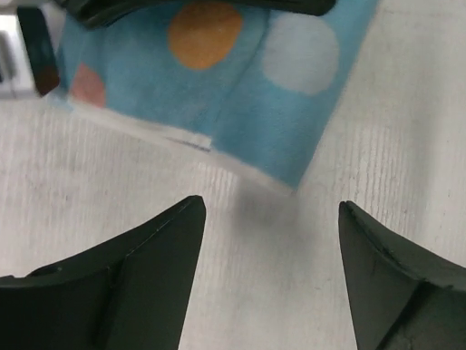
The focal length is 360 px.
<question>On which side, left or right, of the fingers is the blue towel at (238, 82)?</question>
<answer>left</answer>
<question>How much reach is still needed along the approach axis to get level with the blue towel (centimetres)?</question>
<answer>8.4 cm</answer>
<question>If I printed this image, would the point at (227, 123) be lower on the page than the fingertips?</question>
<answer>no</answer>
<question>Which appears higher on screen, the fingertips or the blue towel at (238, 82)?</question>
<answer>the blue towel at (238, 82)</answer>
